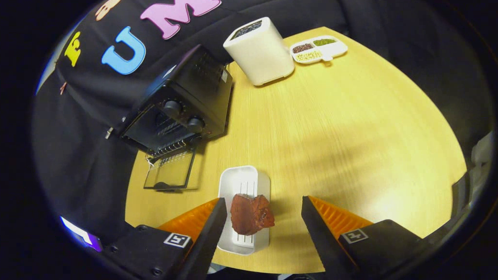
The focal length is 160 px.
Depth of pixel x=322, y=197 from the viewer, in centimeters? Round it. 20 cm
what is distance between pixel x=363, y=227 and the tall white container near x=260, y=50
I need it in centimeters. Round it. 37 cm
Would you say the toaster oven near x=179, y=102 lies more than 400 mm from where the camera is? no
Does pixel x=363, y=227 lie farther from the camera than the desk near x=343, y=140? no
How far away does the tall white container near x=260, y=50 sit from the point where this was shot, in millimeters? 295 mm
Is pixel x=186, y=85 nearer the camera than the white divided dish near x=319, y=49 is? yes
